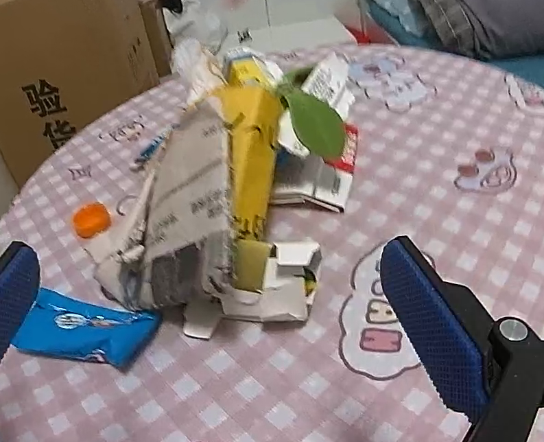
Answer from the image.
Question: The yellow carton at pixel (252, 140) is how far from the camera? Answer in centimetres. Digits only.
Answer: 23.2

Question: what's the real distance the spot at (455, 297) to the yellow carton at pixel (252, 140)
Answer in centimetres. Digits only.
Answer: 16.3

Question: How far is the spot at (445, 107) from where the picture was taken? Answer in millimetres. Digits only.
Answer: 379

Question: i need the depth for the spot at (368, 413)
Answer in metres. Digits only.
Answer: 0.194

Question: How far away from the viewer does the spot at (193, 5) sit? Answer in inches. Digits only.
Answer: 50.8

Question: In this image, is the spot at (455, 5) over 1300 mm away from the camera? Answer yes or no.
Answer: no

